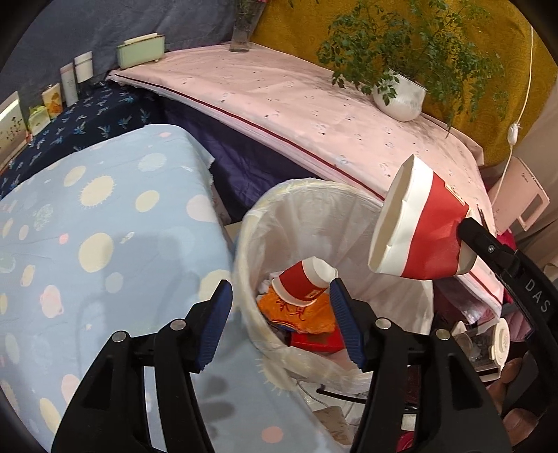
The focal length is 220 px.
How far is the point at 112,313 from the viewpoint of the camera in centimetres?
14.7

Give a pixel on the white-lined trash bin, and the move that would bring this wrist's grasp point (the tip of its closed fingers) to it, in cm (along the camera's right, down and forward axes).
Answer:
(314, 205), offset (5.0, -6.4, 17.6)

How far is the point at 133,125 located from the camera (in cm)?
53.7

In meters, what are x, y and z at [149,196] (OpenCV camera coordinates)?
(-0.165, -0.038, 0.233)

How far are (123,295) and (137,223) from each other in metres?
0.087

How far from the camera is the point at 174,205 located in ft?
0.765

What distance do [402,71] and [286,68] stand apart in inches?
15.45

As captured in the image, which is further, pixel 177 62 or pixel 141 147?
pixel 177 62

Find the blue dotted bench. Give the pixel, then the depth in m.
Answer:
(104, 226), 0.195 m

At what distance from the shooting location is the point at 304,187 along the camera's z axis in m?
0.274

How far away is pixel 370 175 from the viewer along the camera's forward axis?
280 mm

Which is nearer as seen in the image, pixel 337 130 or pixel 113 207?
pixel 113 207

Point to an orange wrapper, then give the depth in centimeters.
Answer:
[296,317], 30.3 centimeters

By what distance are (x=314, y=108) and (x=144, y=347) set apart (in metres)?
0.462

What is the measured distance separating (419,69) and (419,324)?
0.683 meters

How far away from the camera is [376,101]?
0.511m

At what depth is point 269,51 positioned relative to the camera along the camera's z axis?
0.794 m

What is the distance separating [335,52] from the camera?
1.469 feet

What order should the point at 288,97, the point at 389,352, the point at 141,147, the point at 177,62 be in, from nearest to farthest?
the point at 389,352 < the point at 141,147 < the point at 288,97 < the point at 177,62

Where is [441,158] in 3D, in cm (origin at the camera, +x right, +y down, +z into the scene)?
(43.7, -18.2, 43.6)
